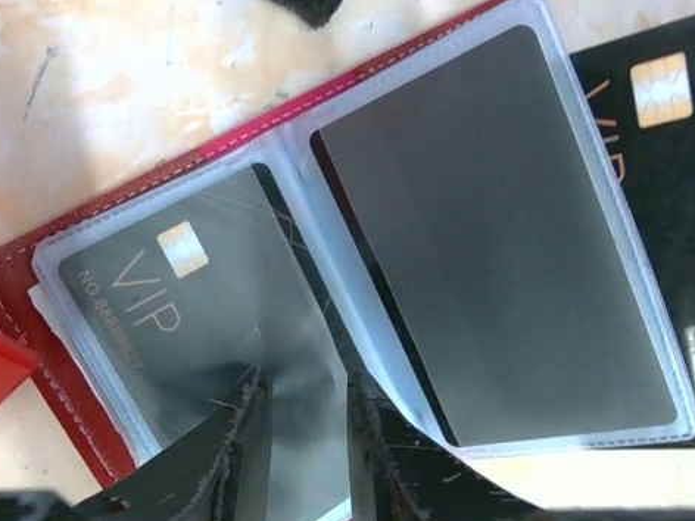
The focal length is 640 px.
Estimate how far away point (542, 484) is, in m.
0.188
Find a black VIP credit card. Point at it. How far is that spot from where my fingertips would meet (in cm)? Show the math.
Where the fingertips would meet: at (306, 387), depth: about 14.9 cm
Black VIP credit card: at (202, 308), depth: about 14.9 cm
Ahead = object depth - fingertip depth = 14.9 - 14.9 = 0.0 cm
Right of the fingertips: about -2.4 cm
Down from the fingertips: about -1.8 cm
Total distance = sqrt(ahead^2 + right^2 + down^2) = sqrt(0.0^2 + (-2.4)^2 + (-1.8)^2) = 3.0 cm
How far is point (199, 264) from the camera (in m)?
0.148
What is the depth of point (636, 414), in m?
0.131
